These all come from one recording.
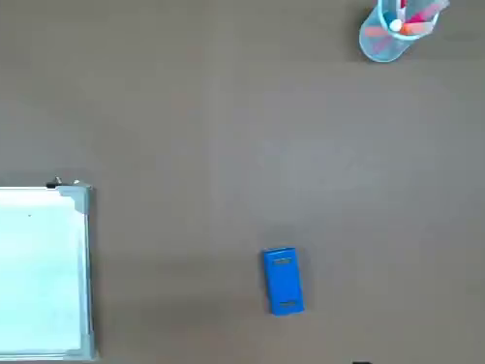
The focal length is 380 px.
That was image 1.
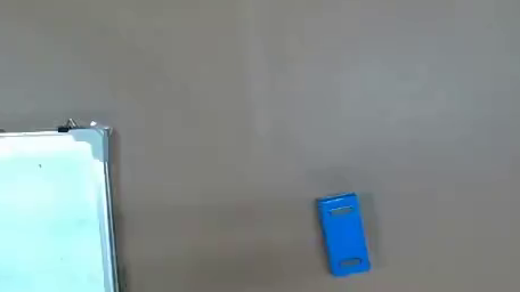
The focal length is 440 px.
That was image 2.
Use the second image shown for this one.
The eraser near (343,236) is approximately 2.2 in in width.
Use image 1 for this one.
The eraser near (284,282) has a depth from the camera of 24.4 in.
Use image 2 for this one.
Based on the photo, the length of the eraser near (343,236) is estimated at 4.3 in.
